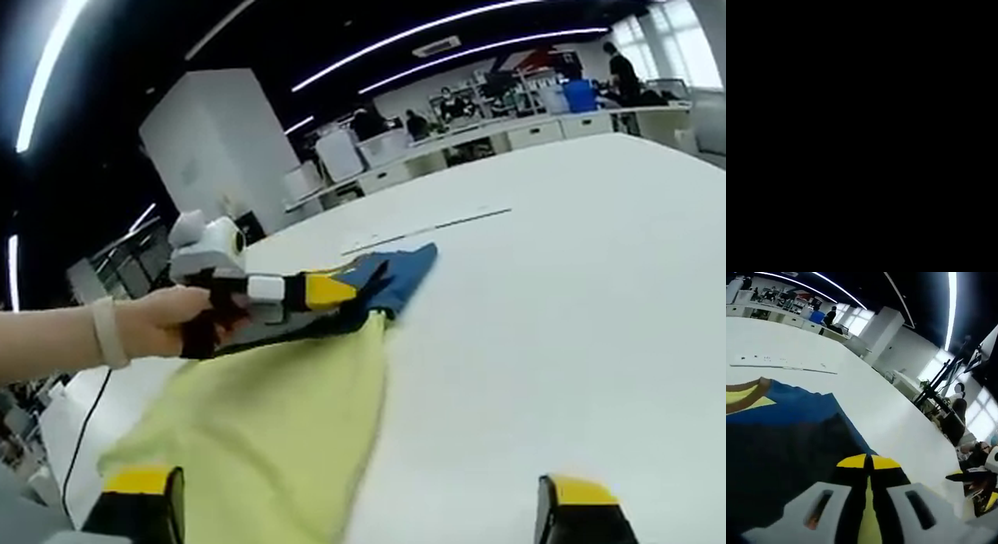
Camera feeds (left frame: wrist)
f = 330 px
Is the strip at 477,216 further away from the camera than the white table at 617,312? Yep.
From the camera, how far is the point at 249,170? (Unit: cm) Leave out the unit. 280
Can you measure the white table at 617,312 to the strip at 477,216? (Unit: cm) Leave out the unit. 31
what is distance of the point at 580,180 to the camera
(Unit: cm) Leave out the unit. 44
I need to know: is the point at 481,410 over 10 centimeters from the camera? Yep.
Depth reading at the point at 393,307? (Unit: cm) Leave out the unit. 29
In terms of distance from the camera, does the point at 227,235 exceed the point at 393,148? Nope.
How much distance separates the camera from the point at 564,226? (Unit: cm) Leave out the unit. 32
